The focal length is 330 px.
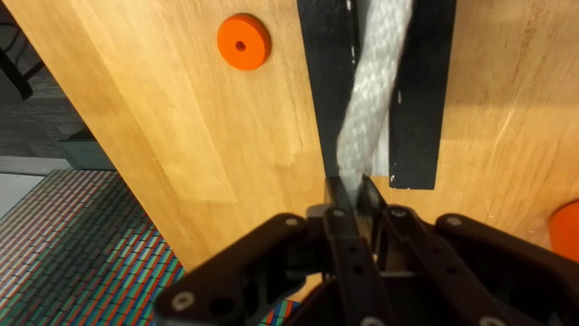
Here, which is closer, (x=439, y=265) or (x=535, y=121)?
(x=439, y=265)

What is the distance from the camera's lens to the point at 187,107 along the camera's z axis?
0.292 metres

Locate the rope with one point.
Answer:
(371, 86)

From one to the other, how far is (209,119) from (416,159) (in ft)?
0.598

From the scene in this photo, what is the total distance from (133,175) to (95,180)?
1195 millimetres

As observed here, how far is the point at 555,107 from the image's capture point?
0.209 meters

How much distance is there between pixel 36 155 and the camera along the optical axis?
184.0 centimetres

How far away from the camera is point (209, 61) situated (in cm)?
25.4

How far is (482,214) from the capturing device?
285 millimetres

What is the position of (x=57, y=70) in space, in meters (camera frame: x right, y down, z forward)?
(-0.213, -0.086, 0.303)

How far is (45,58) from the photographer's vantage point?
11.67 inches

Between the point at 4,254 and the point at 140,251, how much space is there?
561 millimetres

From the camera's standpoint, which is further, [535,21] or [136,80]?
[136,80]

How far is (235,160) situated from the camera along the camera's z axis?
0.321 meters

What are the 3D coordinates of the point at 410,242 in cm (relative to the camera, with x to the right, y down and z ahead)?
(3.6, 2.4, 10.1)

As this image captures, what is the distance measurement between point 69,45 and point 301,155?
21.7 centimetres

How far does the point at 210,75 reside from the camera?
26.3 centimetres

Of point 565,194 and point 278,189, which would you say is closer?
point 565,194
